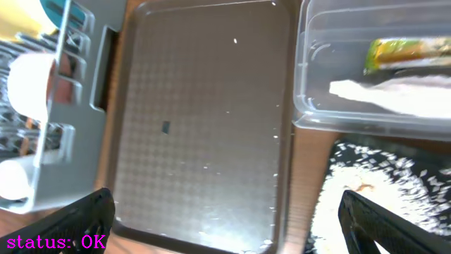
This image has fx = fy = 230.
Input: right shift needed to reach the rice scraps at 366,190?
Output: Yes.
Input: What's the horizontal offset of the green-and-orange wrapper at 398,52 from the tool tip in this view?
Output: Right by 20.6 cm.
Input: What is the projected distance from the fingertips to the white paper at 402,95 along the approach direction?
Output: 18.0 cm.
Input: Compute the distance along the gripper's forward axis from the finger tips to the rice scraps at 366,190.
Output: 15.3 cm.
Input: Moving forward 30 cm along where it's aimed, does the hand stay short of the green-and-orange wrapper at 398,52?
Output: No.
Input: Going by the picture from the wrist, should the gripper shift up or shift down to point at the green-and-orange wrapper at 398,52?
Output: Up.
